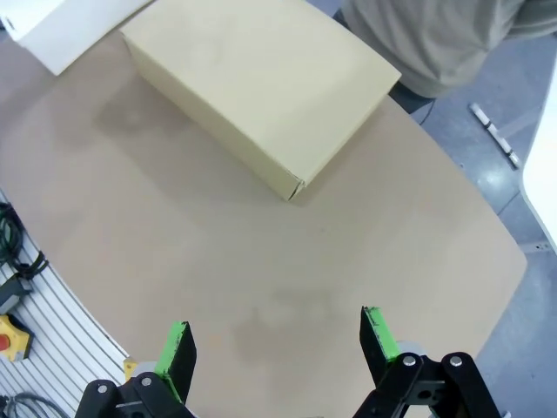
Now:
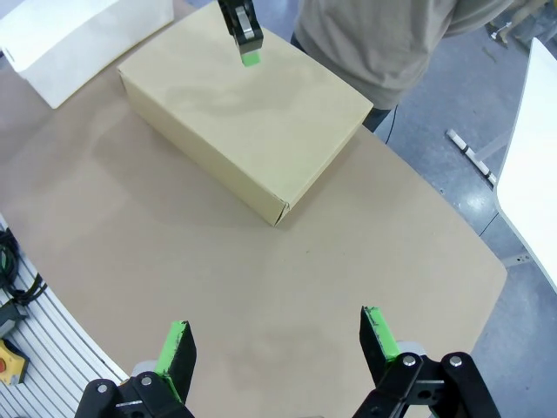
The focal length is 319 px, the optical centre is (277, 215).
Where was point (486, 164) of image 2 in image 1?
[509, 142]
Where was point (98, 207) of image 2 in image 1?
[101, 179]
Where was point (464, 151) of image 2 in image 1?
[486, 126]
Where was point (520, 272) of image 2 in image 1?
[534, 257]
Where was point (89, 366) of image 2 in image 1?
[93, 341]
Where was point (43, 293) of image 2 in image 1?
[48, 267]
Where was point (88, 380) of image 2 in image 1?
[92, 356]
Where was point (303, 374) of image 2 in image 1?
[312, 359]
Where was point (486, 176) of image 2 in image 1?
[508, 154]
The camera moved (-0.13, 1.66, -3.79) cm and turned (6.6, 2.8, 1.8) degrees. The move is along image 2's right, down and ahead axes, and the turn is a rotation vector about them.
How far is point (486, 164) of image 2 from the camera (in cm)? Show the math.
Match in image 1: (509, 142)
Lens distortion: too large to triangulate
Estimated depth: about 169.4 cm
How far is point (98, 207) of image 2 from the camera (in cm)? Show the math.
Match in image 1: (101, 179)
Lens distortion: too large to triangulate
Estimated depth: about 47.0 cm
